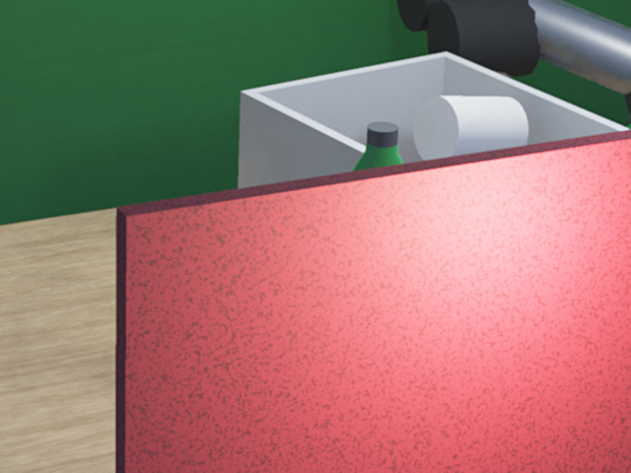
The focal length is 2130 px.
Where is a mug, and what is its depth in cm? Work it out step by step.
Location: (468, 125)
Opposite edges: (413, 130), (525, 113)
Span in pixels = √((525 − 413)² + (130 − 113)²) = 113 px
Real span ≈ 12.7 cm
Depth = focal length × real span / span in pixels = 2130 × 12.7 / 113 = 239.4 cm
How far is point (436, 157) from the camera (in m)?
2.364
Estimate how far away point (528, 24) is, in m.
2.667
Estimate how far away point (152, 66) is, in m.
2.710
